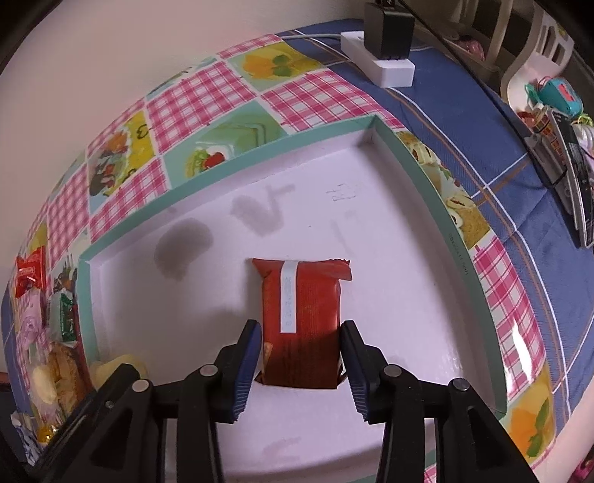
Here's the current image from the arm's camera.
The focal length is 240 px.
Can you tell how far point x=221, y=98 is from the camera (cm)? 22.1 centimeters
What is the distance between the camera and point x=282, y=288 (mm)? 117 millimeters
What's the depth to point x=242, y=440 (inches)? 4.4 inches
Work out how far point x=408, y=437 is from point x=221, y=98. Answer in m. 0.301 meters
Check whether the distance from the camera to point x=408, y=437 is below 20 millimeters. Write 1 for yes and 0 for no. 0
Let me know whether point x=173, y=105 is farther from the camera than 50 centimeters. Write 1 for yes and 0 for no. 0
